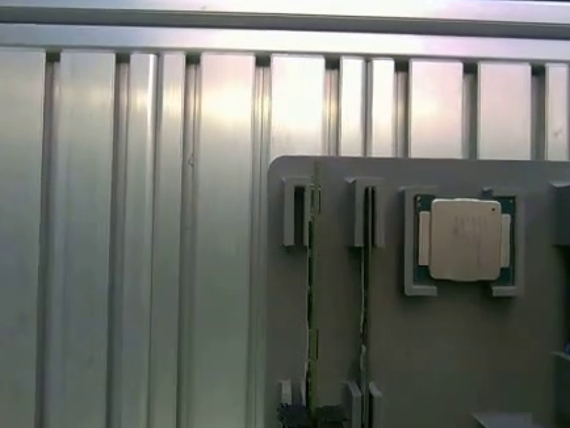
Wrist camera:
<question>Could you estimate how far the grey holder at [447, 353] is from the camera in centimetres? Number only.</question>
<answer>28.2</answer>
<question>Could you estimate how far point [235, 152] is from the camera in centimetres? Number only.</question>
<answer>29.5</answer>
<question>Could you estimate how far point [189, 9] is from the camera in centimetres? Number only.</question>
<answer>29.7</answer>
